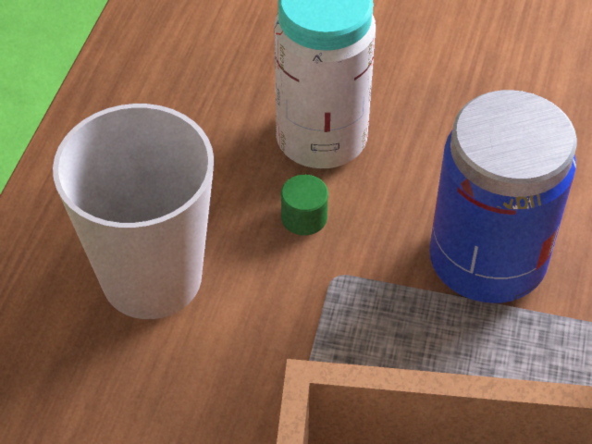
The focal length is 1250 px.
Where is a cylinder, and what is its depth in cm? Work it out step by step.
Location: (304, 204)
Endpoints: (304, 175), (304, 235)
Span in the image = 235 - 175 = 60 px
Real span ~ 3.7 cm
Depth = focal length * real span / span in the image = 1250 * 3.7 / 60 = 77.1 cm
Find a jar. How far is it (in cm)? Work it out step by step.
Location: (323, 80)
Endpoints: (276, 84), (371, 84)
Span in the image = 371 - 276 = 95 px
Real span ~ 5.8 cm
Depth = focal length * real span / span in the image = 1250 * 5.8 / 95 = 76.3 cm
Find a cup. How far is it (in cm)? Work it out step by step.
Location: (135, 186)
Endpoints: (107, 109), (193, 297)
Span in the image = sqrt((193 - 107)**2 + (297 - 109)**2) = 207 px
Real span ~ 12.5 cm
Depth = focal length * real span / span in the image = 1250 * 12.5 / 207 = 75.5 cm
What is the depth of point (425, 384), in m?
0.576
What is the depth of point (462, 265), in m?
0.720
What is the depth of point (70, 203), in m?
0.655
